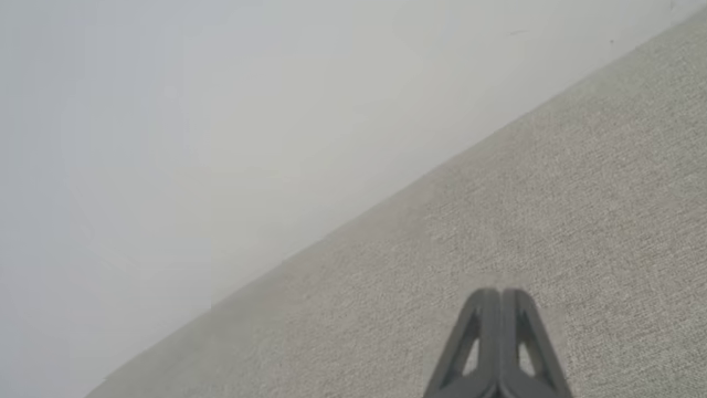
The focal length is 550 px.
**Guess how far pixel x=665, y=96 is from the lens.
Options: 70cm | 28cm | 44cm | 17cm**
28cm

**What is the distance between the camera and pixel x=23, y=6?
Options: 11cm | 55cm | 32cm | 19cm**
55cm

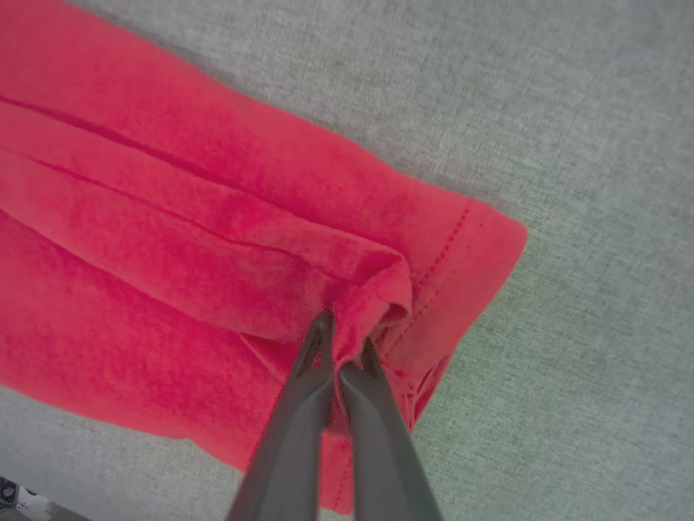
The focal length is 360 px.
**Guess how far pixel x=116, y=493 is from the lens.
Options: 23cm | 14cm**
14cm

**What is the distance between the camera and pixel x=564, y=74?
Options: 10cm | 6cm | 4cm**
10cm

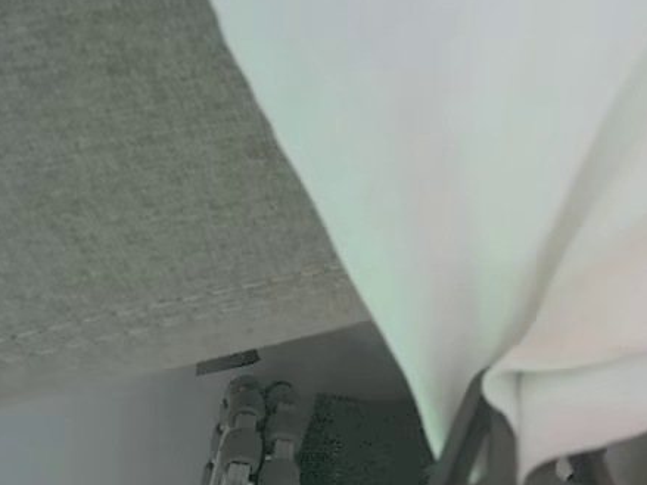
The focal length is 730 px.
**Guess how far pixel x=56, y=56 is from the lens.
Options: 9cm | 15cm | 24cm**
15cm

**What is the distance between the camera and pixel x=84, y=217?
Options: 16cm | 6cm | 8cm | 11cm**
16cm

